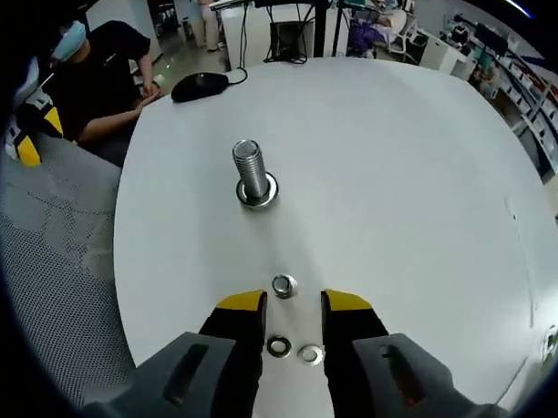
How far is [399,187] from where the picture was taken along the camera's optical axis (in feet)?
0.598

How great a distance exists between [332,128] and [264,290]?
20.0 centimetres

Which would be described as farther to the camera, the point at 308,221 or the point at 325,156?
the point at 325,156

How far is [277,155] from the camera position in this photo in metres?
0.207

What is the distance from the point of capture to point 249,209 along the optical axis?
0.182m

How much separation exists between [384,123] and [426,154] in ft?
0.246

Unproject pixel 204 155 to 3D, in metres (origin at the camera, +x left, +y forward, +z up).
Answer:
(0.091, 0.216, 0.065)

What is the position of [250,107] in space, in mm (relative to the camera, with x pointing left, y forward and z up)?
(42, 250, 147)

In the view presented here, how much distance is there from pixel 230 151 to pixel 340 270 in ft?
0.570

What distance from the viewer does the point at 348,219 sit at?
0.171 meters

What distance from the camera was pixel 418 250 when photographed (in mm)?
151

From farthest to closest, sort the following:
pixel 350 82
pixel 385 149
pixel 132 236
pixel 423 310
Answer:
pixel 350 82
pixel 385 149
pixel 132 236
pixel 423 310

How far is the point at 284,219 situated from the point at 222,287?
8.3 centimetres

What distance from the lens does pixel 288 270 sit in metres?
0.156

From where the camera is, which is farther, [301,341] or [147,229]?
[147,229]

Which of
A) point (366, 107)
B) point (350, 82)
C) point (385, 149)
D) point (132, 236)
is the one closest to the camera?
point (132, 236)

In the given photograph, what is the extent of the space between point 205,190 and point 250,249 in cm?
8.1

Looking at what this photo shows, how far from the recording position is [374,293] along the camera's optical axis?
0.141 meters

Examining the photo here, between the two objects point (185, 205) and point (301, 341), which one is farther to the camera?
point (185, 205)

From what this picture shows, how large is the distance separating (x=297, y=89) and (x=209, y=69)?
2.633 m

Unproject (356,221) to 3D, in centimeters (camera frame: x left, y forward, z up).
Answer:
(-7.2, 17.0, -1.2)

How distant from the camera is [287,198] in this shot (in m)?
0.184

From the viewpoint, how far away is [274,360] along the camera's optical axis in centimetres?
12.3
